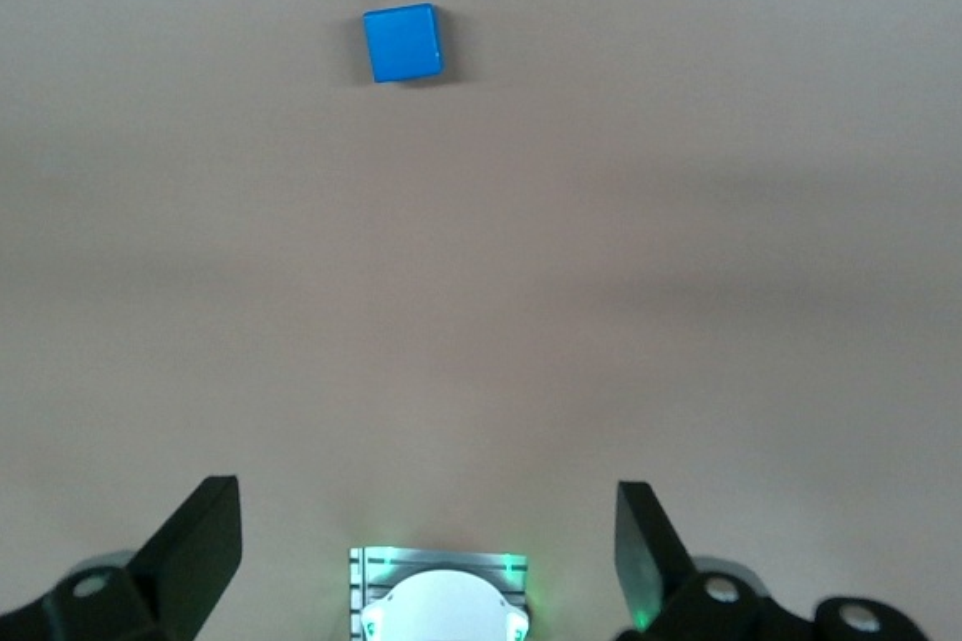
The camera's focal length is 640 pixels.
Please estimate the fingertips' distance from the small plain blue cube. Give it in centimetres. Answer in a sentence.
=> The separation between the fingertips and the small plain blue cube measures 37.2 cm.
